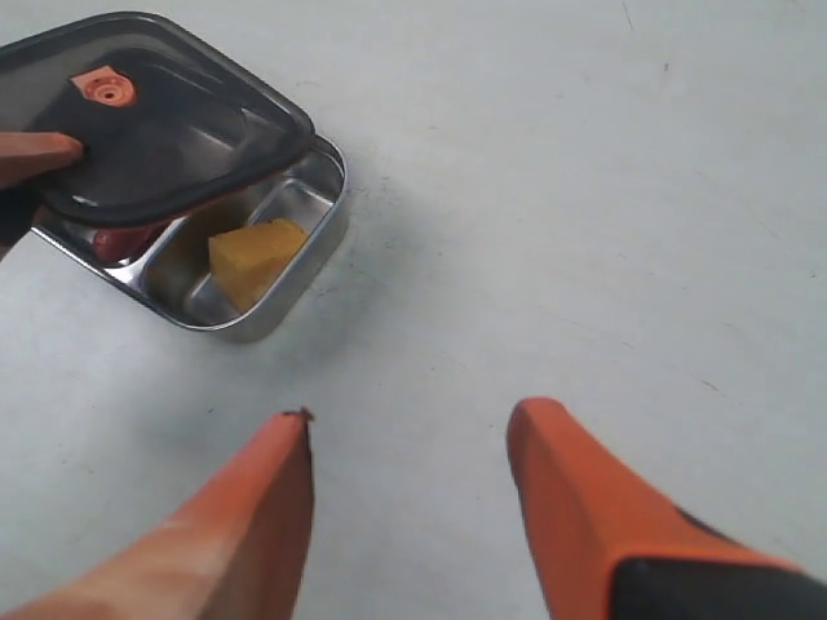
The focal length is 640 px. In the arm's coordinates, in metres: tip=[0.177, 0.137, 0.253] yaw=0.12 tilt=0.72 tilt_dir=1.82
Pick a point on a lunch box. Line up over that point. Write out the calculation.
Lunch box: at (304, 252)
Going straight down, the gripper lands at: (452, 507)
Gap right in the picture ~ -0.086 m
Gap up in the picture ~ 0.140 m
Picture right, in the arm's axes = (cos(yaw), sin(yaw)) = (cos(0.12), sin(0.12)) = (0.993, 0.120)
Picture up, in the arm's axes = (-sin(yaw), cos(yaw)) = (-0.120, 0.993)
Move = gap right * picture right + gap up * picture up = -0.086 * (0.993, 0.120) + 0.140 * (-0.120, 0.993) = (-0.102, 0.129) m
Goal = tip + move = (0.177, 0.137) + (-0.102, 0.129) = (0.075, 0.266) m
Length of the move = sqrt((-0.102)**2 + 0.129**2) = 0.164 m
Lined up before moving (within 0.02 m)? 0.164 >= 0.02, so no
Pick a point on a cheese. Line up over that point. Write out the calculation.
Cheese: at (253, 255)
Going straight down, the gripper lands at: (452, 507)
Gap right in the picture ~ -0.125 m
Gap up in the picture ~ 0.150 m
Picture right, in the arm's axes = (cos(yaw), sin(yaw)) = (cos(0.12), sin(0.12)) = (0.993, 0.120)
Picture up, in the arm's axes = (-sin(yaw), cos(yaw)) = (-0.120, 0.993)
Move = gap right * picture right + gap up * picture up = -0.125 * (0.993, 0.120) + 0.150 * (-0.120, 0.993) = (-0.142, 0.134) m
Goal = tip + move = (0.177, 0.137) + (-0.142, 0.134) = (0.035, 0.271) m
Length of the move = sqrt((-0.142)**2 + 0.134**2) = 0.195 m
Lined up before moving (within 0.02 m)? 0.195 >= 0.02, so no
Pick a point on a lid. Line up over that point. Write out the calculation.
Lid: at (157, 124)
Going straight down, the gripper lands at: (452, 507)
Gap right in the picture ~ -0.134 m
Gap up in the picture ~ 0.164 m
Picture right, in the arm's axes = (cos(yaw), sin(yaw)) = (cos(0.12), sin(0.12)) = (0.993, 0.120)
Picture up, in the arm's axes = (-sin(yaw), cos(yaw)) = (-0.120, 0.993)
Move = gap right * picture right + gap up * picture up = -0.134 * (0.993, 0.120) + 0.164 * (-0.120, 0.993) = (-0.153, 0.147) m
Goal = tip + move = (0.177, 0.137) + (-0.153, 0.147) = (0.024, 0.284) m
Length of the move = sqrt((-0.153)**2 + 0.147**2) = 0.212 m
Lined up before moving (within 0.02 m)? 0.212 >= 0.02, so no
